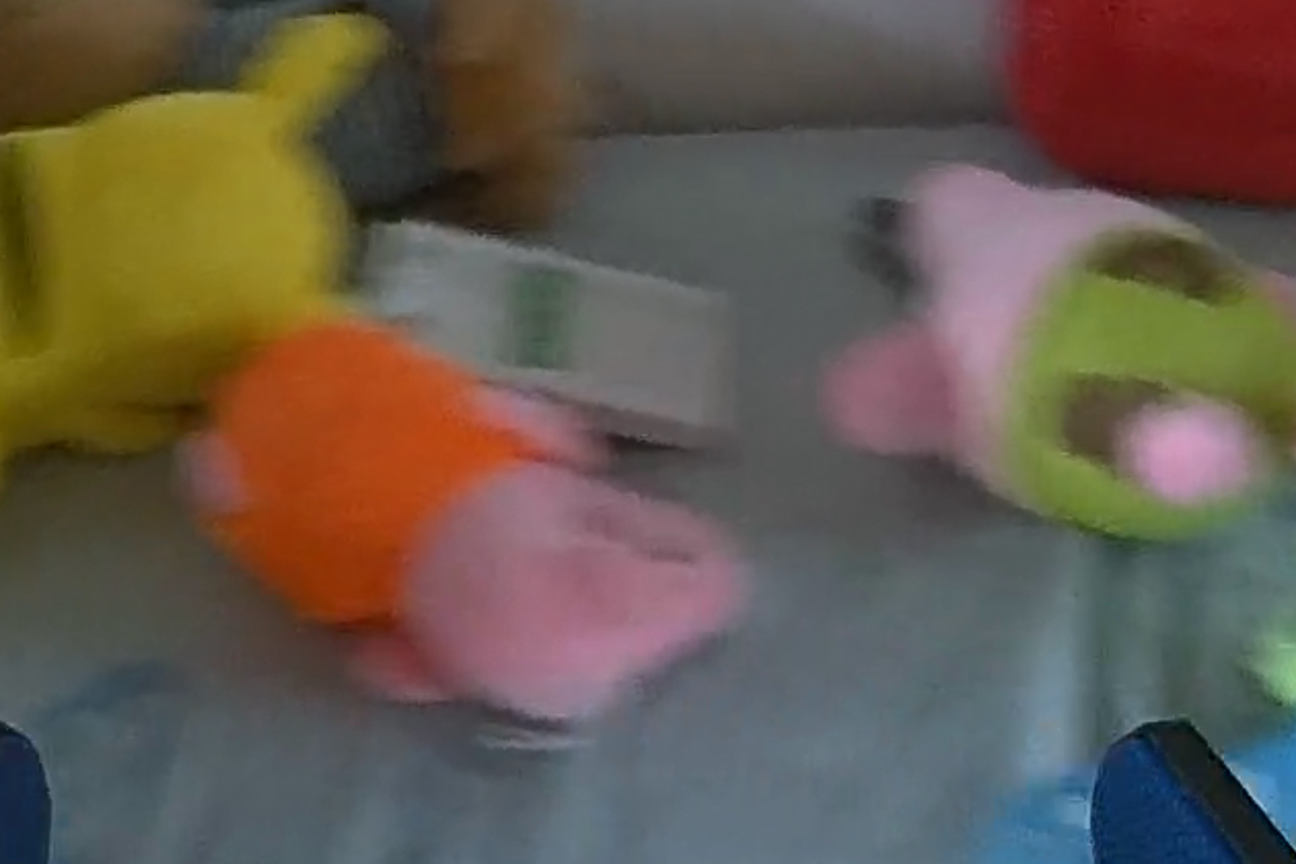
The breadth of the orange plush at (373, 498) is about 11 centimeters.
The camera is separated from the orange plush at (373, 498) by 43 centimeters.
